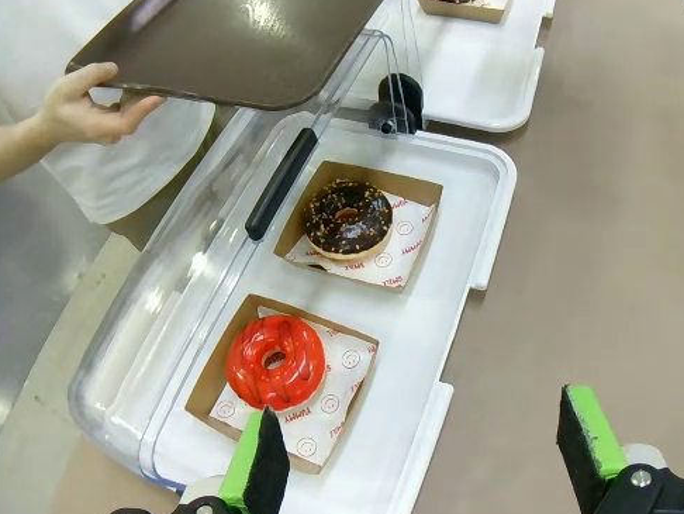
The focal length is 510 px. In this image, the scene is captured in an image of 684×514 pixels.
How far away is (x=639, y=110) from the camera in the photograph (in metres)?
0.583

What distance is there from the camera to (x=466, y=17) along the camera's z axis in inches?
28.27

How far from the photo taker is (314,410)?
1.468ft

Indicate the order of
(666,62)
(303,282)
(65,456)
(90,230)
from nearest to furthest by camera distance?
1. (303,282)
2. (666,62)
3. (65,456)
4. (90,230)

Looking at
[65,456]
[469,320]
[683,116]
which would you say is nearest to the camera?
[469,320]

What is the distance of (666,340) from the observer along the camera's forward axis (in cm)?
42.8

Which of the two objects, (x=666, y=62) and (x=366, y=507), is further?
(x=666, y=62)

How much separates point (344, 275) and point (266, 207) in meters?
0.185

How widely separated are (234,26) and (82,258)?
5.073ft

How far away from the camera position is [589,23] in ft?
2.279

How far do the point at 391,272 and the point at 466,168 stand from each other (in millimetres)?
155

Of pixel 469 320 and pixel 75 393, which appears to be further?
pixel 469 320

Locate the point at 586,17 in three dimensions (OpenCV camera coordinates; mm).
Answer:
(393, -394, 703)

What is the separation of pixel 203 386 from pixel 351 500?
0.172 m

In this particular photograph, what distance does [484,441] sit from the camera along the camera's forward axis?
41.5 cm

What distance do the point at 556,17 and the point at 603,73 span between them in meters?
0.152

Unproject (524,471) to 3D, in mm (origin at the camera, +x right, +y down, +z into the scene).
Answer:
(156, 186, 396)

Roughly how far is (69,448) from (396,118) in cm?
140.9

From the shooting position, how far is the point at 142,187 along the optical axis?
2.429 ft

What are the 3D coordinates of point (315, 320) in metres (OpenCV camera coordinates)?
(-0.025, 0.059, 0.473)

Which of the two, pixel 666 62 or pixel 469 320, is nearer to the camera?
pixel 469 320

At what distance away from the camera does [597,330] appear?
449 mm

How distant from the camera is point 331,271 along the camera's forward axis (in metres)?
0.501
